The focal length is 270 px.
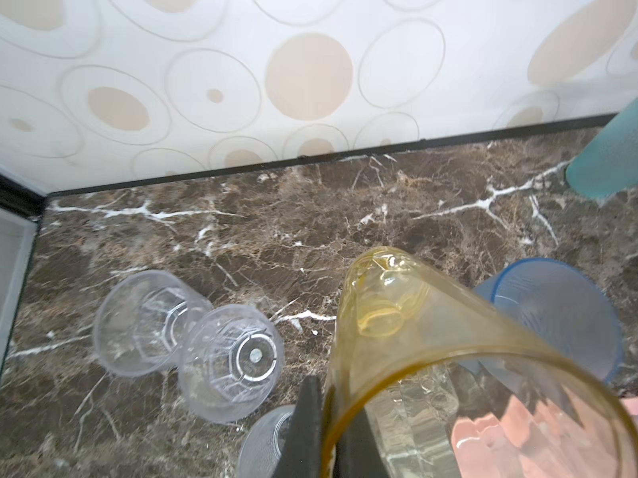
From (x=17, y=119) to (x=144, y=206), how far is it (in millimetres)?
145

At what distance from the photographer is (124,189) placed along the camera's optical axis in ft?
1.301

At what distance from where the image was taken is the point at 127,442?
0.287 meters

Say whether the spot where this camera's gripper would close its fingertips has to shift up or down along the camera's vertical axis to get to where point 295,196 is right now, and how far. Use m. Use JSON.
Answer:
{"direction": "up", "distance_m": 0.106}

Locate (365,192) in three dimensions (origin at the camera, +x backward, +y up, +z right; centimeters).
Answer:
(-37.3, 6.1, 6.5)

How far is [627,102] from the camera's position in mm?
412

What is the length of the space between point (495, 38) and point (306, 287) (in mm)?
350

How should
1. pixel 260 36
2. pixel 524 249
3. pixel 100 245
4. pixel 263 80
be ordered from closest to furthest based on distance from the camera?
1. pixel 260 36
2. pixel 263 80
3. pixel 524 249
4. pixel 100 245

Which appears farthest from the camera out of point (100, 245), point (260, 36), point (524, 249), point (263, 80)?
point (100, 245)

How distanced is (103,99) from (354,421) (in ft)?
1.286

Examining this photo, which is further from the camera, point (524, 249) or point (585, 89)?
point (585, 89)

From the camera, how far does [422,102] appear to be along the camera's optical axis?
0.369 metres

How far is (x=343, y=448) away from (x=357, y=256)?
279 mm

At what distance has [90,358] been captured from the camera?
318 millimetres

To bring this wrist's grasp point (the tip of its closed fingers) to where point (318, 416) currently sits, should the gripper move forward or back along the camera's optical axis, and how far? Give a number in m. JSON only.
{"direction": "back", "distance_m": 0.019}

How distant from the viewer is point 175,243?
36.1 cm

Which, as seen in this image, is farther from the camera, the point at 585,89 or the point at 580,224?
the point at 585,89

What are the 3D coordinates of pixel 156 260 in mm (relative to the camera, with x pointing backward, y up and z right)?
(-355, -26, -210)

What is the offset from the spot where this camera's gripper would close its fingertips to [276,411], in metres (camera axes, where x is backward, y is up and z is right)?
(-0.126, -0.081, -0.036)

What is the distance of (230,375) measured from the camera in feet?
0.966

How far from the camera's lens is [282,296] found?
0.329 metres

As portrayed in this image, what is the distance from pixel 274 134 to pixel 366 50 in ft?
0.511

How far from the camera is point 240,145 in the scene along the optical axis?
39.1 cm

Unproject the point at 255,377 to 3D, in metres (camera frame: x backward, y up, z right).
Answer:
(-0.299, -0.143, -0.069)

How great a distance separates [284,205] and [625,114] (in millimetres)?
400

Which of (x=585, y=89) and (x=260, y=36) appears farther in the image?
(x=585, y=89)

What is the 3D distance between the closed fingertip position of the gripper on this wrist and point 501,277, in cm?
16.1
